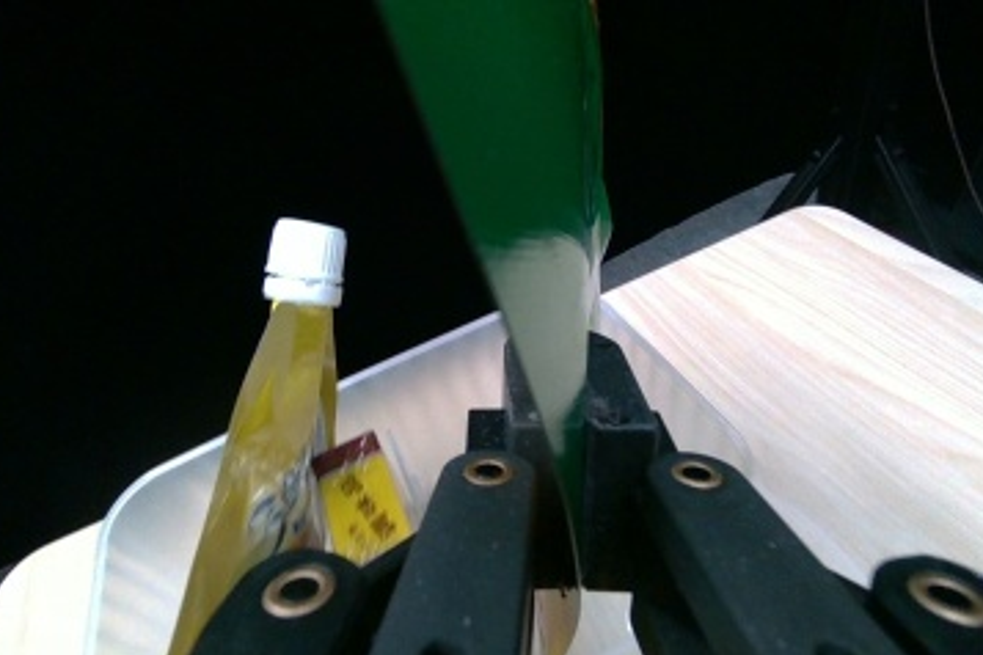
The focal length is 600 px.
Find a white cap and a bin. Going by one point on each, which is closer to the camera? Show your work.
White cap: at (301, 262), depth: about 16.5 cm
Bin: at (150, 507), depth: about 25.2 cm
Depths: 16.5 < 25.2
Closer: white cap
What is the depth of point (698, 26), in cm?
89.3
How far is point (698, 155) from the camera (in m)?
1.043
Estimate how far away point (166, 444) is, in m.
0.934
